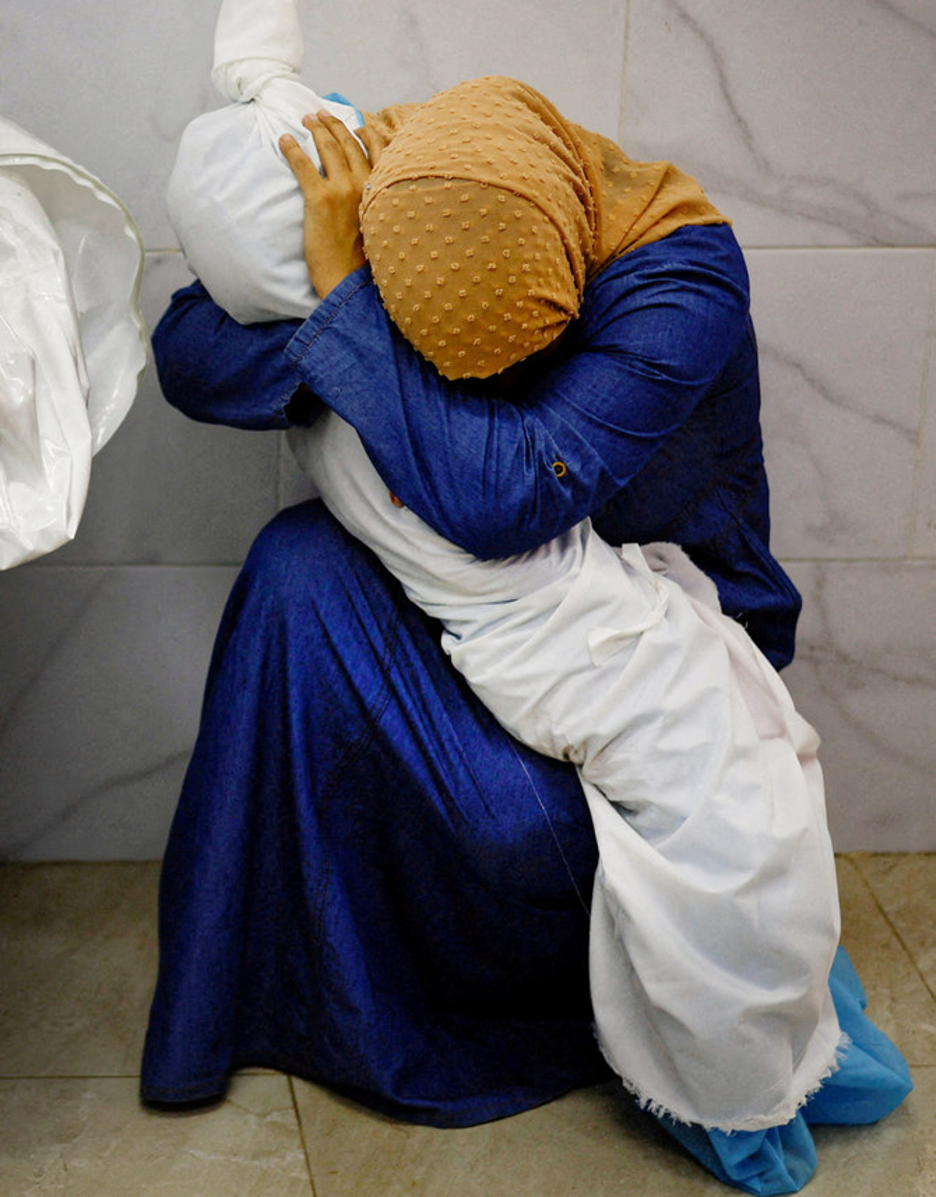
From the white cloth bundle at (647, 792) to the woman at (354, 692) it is 0.3m.
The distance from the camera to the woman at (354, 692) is 1.8m.
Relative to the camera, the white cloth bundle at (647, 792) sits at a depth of 1.7m.
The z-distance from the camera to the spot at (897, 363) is 2.1m.
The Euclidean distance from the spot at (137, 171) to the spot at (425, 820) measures 0.7m.
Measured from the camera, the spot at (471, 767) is 1.8m away.
